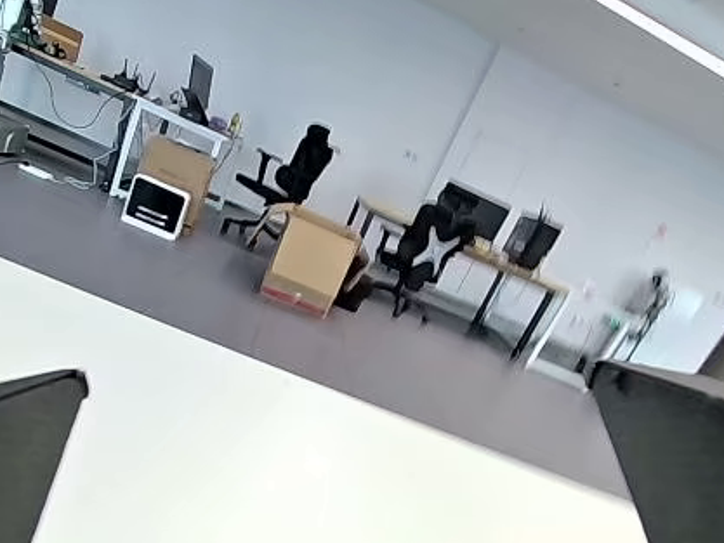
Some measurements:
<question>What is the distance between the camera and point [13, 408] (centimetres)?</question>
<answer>Depth: 7.3 centimetres.</answer>
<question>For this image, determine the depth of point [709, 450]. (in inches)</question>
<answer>About 2.5 inches from the camera.</answer>
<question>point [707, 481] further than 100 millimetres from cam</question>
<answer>No.</answer>
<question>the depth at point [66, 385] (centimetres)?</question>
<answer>The camera is 8.9 centimetres from point [66, 385].</answer>
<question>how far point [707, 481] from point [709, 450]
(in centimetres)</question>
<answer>Best guess: 0.4 centimetres.</answer>
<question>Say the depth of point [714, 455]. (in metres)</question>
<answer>Close to 0.063 metres.</answer>
